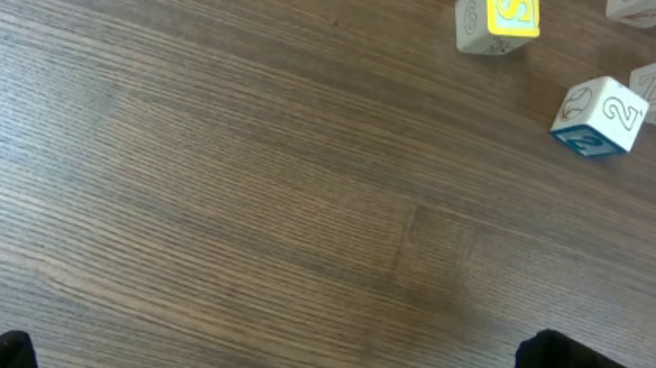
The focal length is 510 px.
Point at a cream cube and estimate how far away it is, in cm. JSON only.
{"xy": [602, 113], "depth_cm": 26.0}
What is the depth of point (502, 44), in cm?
26.4
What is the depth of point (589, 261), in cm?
28.5
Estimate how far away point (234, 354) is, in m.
0.243
